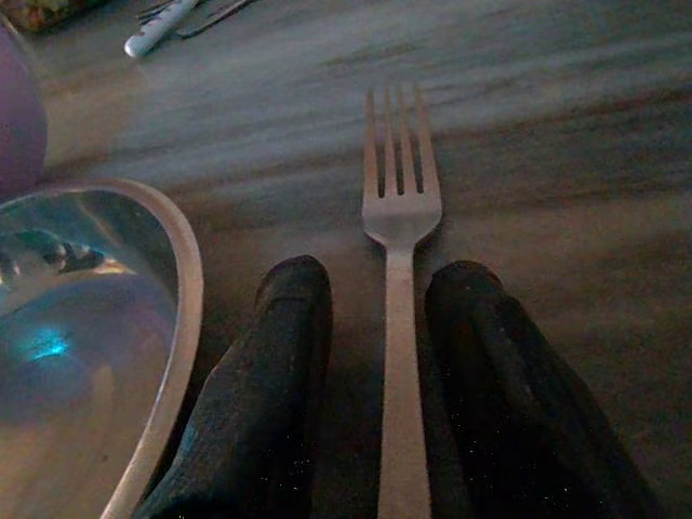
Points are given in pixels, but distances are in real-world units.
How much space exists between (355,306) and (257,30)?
0.215m

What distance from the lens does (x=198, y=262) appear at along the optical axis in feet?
0.299

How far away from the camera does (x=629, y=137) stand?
0.125 meters

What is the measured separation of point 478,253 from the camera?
0.113m

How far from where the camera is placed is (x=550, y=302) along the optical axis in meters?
0.100

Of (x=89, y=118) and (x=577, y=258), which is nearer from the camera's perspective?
(x=577, y=258)

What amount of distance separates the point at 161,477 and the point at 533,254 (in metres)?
0.093

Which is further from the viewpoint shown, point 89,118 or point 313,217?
point 89,118

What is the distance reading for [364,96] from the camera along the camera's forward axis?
0.576 feet

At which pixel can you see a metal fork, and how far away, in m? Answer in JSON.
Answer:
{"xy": [397, 205], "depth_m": 0.134}

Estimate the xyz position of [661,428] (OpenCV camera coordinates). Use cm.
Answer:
(5.7, 3.2, 7.9)

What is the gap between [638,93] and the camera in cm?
13.5

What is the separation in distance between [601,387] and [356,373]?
50 millimetres

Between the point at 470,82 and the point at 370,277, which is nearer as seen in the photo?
the point at 370,277

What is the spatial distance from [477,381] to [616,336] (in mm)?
43

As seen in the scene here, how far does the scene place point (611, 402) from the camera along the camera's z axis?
83 millimetres

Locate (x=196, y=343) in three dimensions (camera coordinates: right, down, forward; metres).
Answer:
(-0.028, 0.017, 0.081)

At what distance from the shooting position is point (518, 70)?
0.160 m
